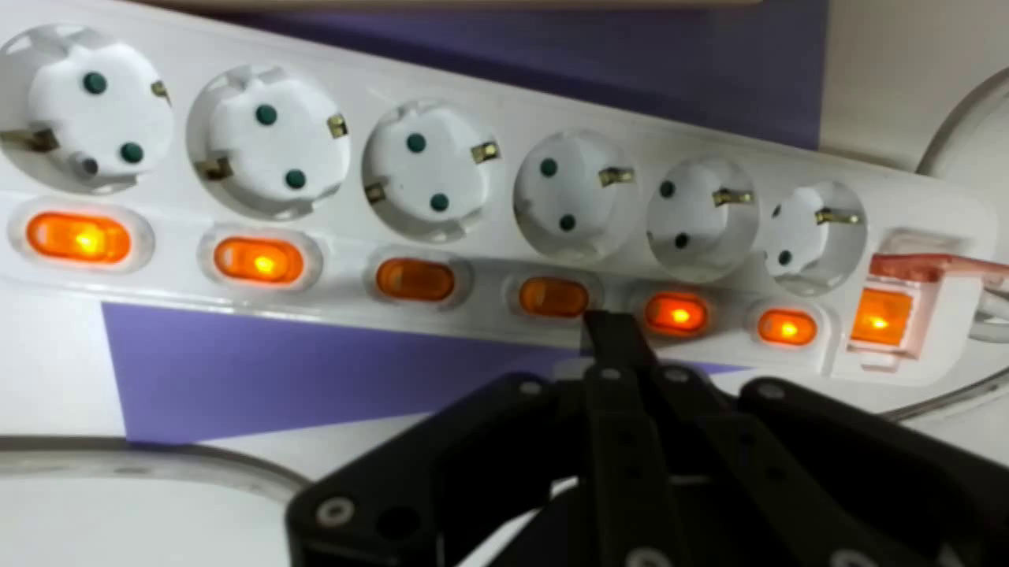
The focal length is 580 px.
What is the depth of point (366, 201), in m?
0.16
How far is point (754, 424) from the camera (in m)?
0.10
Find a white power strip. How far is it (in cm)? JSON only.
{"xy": [505, 228], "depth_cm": 16.7}
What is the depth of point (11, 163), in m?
0.14
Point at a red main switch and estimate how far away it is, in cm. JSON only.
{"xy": [880, 317], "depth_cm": 20.7}
